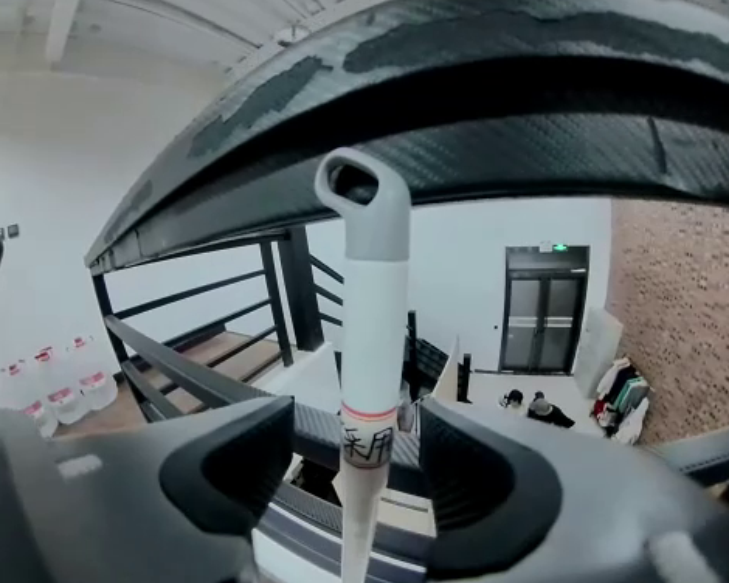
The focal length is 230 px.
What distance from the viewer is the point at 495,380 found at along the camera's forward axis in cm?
507.6

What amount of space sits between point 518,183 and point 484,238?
526.1cm

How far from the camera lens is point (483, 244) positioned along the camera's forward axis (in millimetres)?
4621

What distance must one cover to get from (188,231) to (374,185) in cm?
14.0

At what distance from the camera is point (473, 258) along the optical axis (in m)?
4.758

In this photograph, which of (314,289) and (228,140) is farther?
(314,289)

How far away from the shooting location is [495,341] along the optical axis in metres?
5.095

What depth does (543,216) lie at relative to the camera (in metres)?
4.021

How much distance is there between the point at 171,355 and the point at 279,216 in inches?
13.48

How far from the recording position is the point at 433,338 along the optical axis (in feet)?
18.110

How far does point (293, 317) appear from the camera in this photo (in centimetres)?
155.4

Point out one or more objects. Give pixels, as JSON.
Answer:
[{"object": "broom handle", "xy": [368, 358]}, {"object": "railing", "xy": [559, 95]}]

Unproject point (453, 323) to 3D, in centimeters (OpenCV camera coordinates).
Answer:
(208.0, 74.6, 526.9)

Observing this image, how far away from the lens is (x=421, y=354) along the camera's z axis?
4936mm

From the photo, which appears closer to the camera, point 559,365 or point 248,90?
point 248,90

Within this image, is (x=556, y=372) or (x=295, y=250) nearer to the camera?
(x=295, y=250)

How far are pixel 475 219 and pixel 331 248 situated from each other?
304.3 centimetres

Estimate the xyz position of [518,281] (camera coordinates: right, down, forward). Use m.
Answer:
(3.430, -0.209, 4.695)
